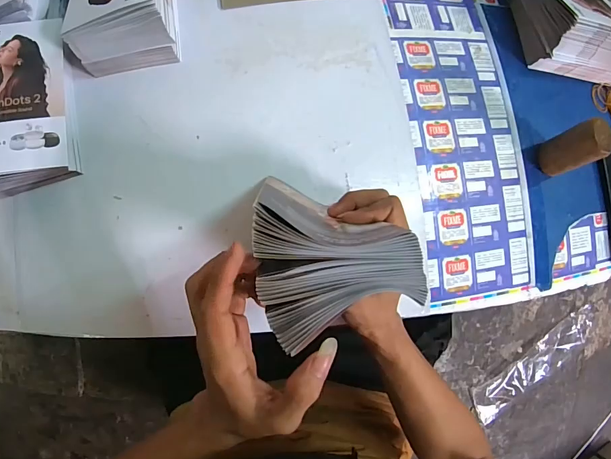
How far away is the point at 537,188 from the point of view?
0.432 m

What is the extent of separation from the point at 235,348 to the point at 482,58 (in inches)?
16.82

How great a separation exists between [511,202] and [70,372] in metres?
1.267

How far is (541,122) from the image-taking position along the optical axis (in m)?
0.436

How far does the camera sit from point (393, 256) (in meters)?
0.237

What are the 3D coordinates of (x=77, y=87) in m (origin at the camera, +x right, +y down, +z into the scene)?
(-0.245, -0.160, 0.384)

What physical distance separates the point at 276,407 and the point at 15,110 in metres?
0.351

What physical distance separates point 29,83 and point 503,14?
0.569 m

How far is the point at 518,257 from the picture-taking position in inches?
16.78

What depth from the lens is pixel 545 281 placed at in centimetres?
42.8

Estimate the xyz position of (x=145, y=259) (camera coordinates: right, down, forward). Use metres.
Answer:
(-0.157, 0.031, 0.385)

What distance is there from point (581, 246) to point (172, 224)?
48.6cm

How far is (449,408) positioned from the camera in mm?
371

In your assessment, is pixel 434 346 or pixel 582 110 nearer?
pixel 582 110

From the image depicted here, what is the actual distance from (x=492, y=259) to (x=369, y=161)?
0.176 m

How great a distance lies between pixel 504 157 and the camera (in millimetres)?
432

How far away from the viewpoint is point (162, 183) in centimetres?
39.4

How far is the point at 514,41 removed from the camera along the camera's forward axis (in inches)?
17.42

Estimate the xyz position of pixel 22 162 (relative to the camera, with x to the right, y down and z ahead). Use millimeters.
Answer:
(-255, -62, 308)
